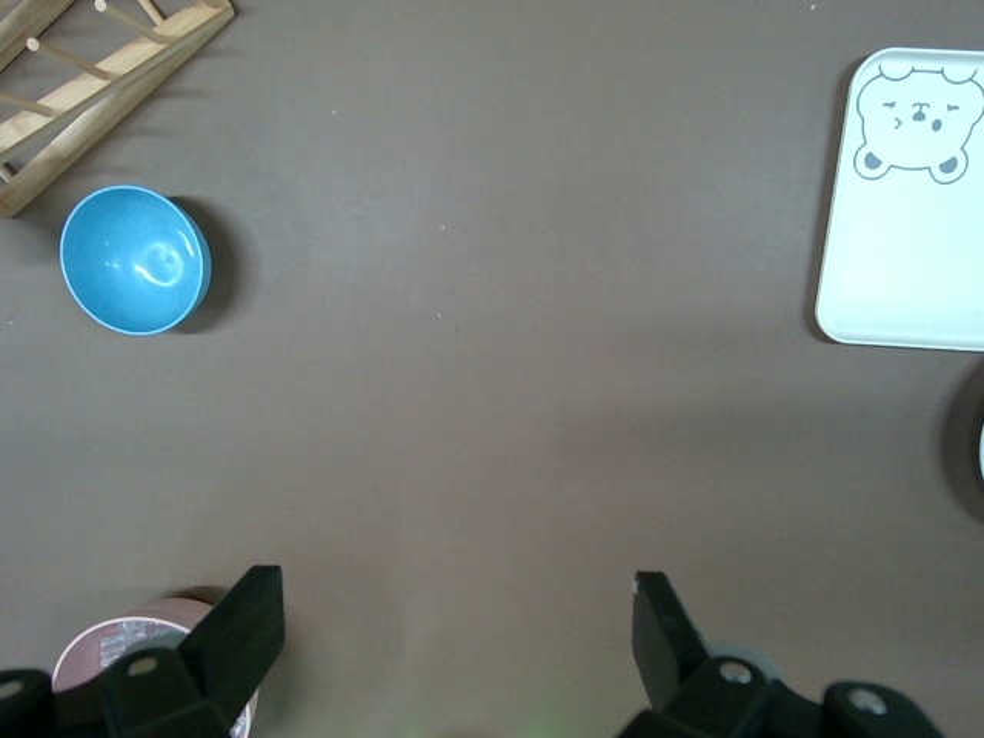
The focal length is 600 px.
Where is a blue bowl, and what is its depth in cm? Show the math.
Pixel: (134, 252)
Opposite edges: (83, 309), (181, 211)
Apparent size = √((181 − 83)² + (309 − 211)²) = 139 px
Physical size ≈ 12.9 cm
Distance = focal length × physical size ÷ apparent size = 600 × 12.9 ÷ 139 = 55.7 cm
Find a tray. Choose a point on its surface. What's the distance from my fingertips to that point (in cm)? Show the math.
Where the fingertips would meet: at (459, 601), depth ≈ 16.4 cm
Tray: at (903, 252), depth ≈ 56.6 cm
Ahead = object depth − fingertip depth = 56.6 − 16.4 = 40.2 cm
Right of the fingertips ≈ 40.0 cm
Down from the fingertips ≈ -18.0 cm
Straight-line distance = √(ahead² + right² + down²) = √(40.2² + 40.0² + (-18.0)²) = 59.5 cm
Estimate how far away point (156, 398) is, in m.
0.61
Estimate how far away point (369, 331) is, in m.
0.60
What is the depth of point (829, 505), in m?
0.61
